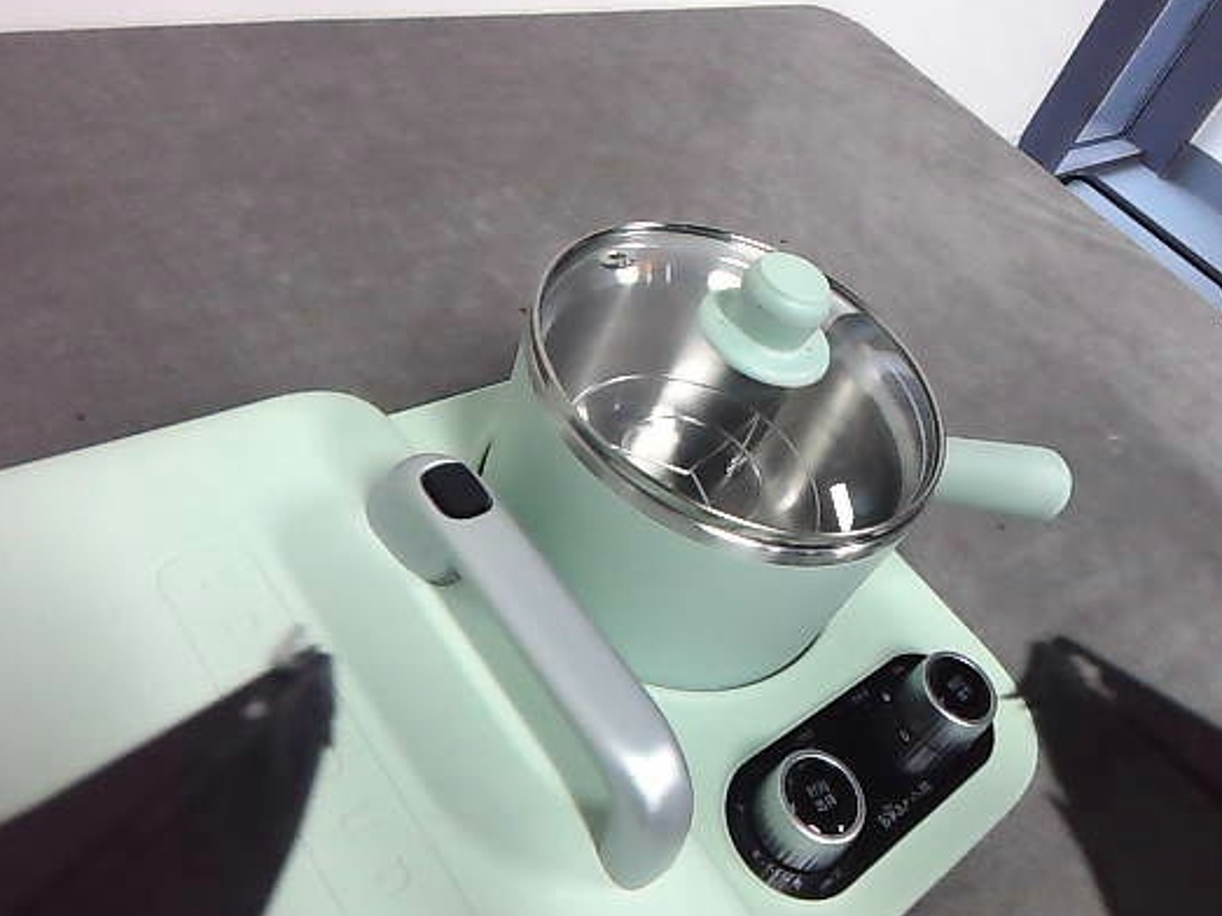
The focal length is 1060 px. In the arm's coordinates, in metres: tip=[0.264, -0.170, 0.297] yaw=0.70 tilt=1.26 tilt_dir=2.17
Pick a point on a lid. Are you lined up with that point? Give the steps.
Lid: at (718, 379)
Where the gripper would land if lowered straight down: below the image
Error right in the image ≈ 0.047 m
Error up in the image ≈ 0.223 m
Image right, in the arm's axes = (cos(yaw), sin(yaw)) = (cos(0.70), sin(0.70)) = (0.765, 0.644)
Image up, in the arm's axes = (-sin(yaw), cos(yaw)) = (-0.644, 0.765)
Move = error right · image right + error up · image up = 0.047 · (0.765, 0.644) + 0.223 · (-0.644, 0.765) = (-0.108, 0.201) m
Goal = tip + move = (0.264, -0.170) + (-0.108, 0.201) = (0.156, 0.031) m
Distance to move = √((-0.108)² + 0.201²) = 0.228 m
Lined up (within 0.02 m)? 0.228 ≥ 0.02, so no
